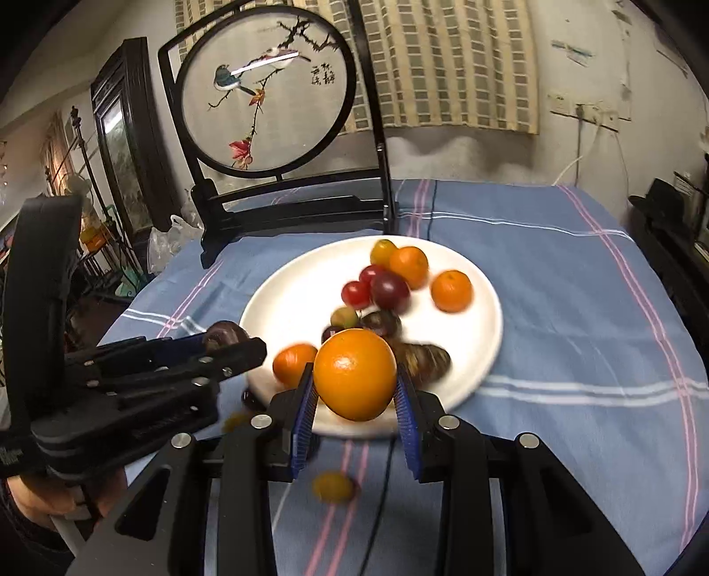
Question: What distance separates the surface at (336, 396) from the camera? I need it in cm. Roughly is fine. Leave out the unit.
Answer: 10

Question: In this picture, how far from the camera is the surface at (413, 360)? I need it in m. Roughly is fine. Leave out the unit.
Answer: 0.18

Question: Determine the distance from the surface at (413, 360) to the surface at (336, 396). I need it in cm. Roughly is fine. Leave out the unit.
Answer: 9

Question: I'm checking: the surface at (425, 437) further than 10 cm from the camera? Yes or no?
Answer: no

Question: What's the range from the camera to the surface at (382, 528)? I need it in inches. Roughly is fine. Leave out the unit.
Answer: 5

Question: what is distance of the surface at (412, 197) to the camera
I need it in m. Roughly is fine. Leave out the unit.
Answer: 0.50

